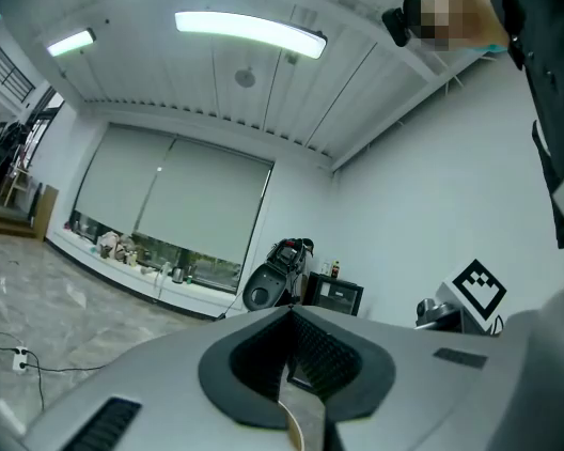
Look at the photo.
Range to point column 170, row 128? Measure in meters.
Answer:
2.16
Find which of point column 370, row 276 and point column 245, row 156 lies farther from the camera.
Answer:
point column 245, row 156
How far into the scene is point column 216, row 92, counting from the camera? Measure in meters.
Answer:
1.69
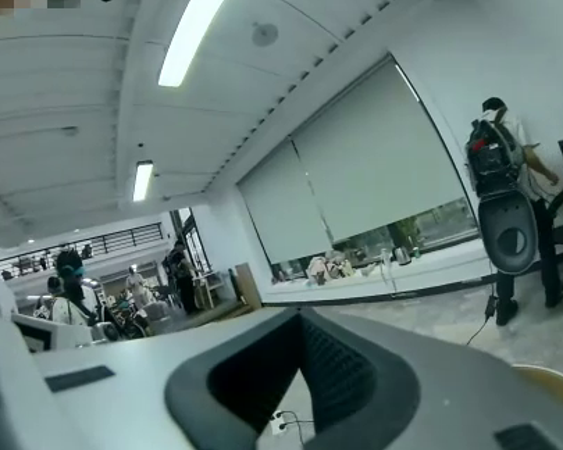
Range to point column 330, row 132? Measure in meters.
Answer:
2.46
Find which of point column 413, row 303 and point column 131, row 167 lies farther from the camera.
Answer:
point column 131, row 167
How far into the scene is point column 310, row 122, counting from the camera? Measure in meters.
Answer:
2.63
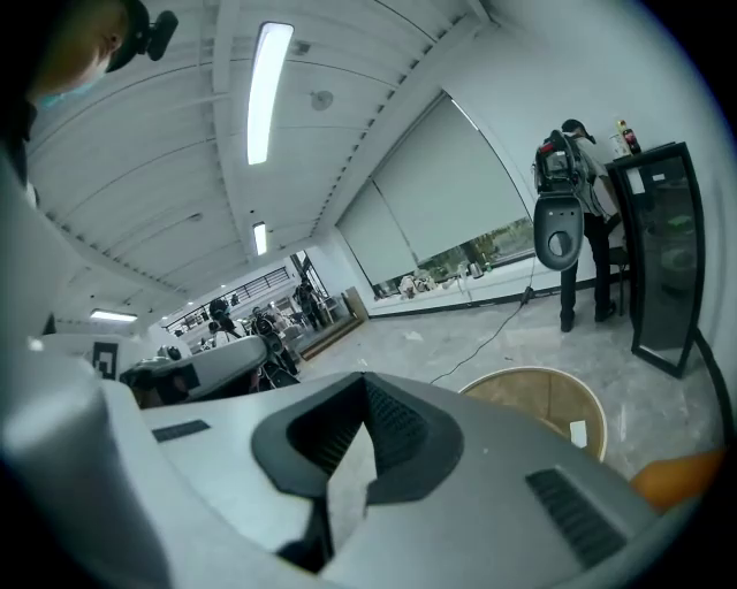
Range to point column 327, row 201? Measure in meters.
Answer:
3.41
Find which of point column 249, row 353 and point column 329, row 241 lies farther from the camera.
Answer:
point column 329, row 241
How far into the scene is point column 357, row 352, counting from the camera? Measure in meters.
Answer:
2.91
